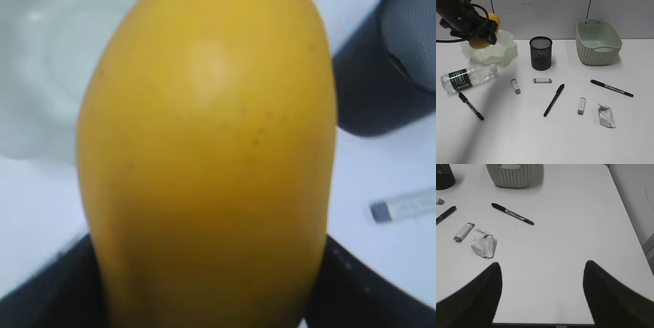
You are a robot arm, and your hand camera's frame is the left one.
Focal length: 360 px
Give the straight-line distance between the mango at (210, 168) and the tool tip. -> 6.0 cm
